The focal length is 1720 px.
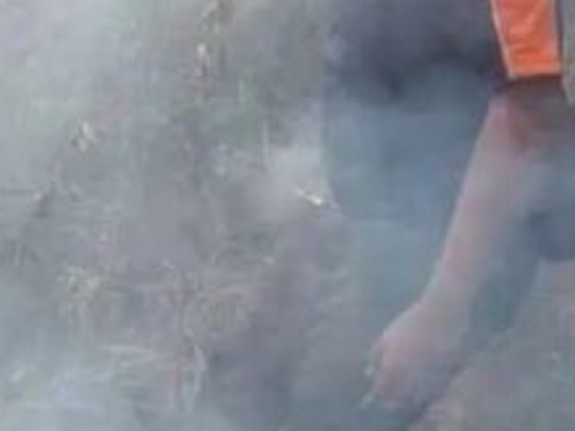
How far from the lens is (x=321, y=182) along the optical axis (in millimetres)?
4793

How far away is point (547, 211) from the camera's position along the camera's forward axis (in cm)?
281

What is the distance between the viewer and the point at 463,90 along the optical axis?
283cm

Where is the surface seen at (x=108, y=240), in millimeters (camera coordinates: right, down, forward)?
(-481, 67, 4638)

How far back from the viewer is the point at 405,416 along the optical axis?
2.90 meters

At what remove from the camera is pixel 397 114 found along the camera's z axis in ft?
9.58

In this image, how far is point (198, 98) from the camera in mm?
4913

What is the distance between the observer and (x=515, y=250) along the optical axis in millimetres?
2838

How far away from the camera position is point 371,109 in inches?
116

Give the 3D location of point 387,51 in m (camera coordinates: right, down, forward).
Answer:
(0.16, -0.27, 2.83)

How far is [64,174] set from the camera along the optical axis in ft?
15.6

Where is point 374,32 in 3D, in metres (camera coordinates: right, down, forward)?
(0.14, -0.30, 2.84)
